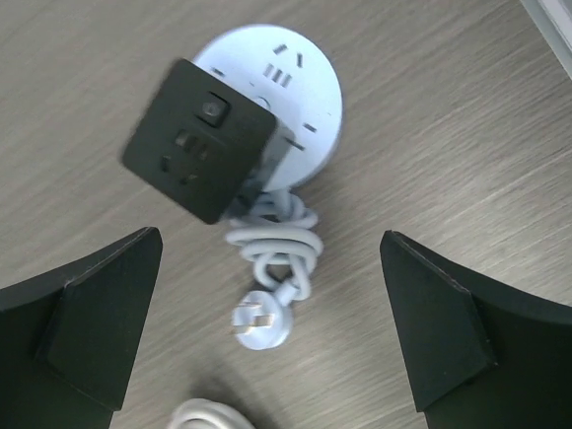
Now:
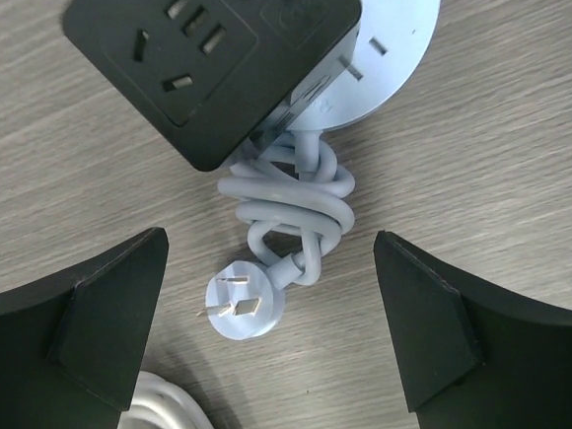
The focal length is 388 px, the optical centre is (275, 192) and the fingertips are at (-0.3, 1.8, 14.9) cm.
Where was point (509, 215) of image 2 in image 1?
[437, 218]
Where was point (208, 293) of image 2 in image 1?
[234, 318]
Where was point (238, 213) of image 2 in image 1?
[244, 253]
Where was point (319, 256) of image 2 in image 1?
[306, 275]
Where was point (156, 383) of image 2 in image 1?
[207, 404]
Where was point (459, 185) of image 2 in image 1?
[396, 205]
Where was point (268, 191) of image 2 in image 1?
[259, 233]
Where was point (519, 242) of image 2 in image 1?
[451, 235]
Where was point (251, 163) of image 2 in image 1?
[245, 218]
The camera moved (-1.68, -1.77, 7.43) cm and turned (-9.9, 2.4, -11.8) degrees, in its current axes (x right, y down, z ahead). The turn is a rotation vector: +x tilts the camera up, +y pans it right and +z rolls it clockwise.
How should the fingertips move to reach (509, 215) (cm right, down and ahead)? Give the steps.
Same point in image 1: (437, 218)
Lens distortion: small
Without the rotation = (437, 218) rotated by (9.9, -2.4, 11.8) degrees = (416, 182)
Shift in x = 416 - 509 = -93 px
Pixels from centre = 416 - 275 = 141 px
Depth = (focal length * move right - pixels from centre * move ahead) / shift = (388 * (-1.68) - 141 * 7.43) / (-93) = (-651.84 - 1047.63) / (-93) = -1699.47 / (-93) = 18.3 cm
Right of the camera: about 11.2 cm
Down from the camera: about 1.1 cm
From the fingertips = (right, down, depth) - fingertips = (11.2, 1.1, 18.3) - (-0.3, 1.8, 14.9) = (11.5, -0.7, 3.4) cm
Would the fingertips close on that exact spot? no
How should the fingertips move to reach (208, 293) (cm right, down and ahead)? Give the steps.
Same point in image 1: (234, 318)
Lens distortion: small
Without the rotation = (234, 318) rotated by (9.9, -2.4, 11.8) degrees = (202, 236)
Shift in y = 236 - 293 = -57 px
Pixels from centre = 236 - 192 = 44 px
Depth = (focal length * move down - pixels from centre * move ahead) / shift = (388 * (-1.77) - 44 * 7.43) / (-57) = (-686.76 - 326.92) / (-57) = -1013.68 / (-57) = 17.8 cm
Right of the camera = (x - centre x) * depth / focal length = (208 - 275) * 17.8 / 388 = -3.1 cm
Down from the camera = (y - centre y) * depth / focal length = (293 - 192) * 17.8 / 388 = 4.6 cm
From the fingertips = (right, down, depth) - fingertips = (-3.1, 4.6, 17.8) - (-0.3, 1.8, 14.9) = (-2.8, 2.8, 2.9) cm
Would the fingertips close on that exact spot? no
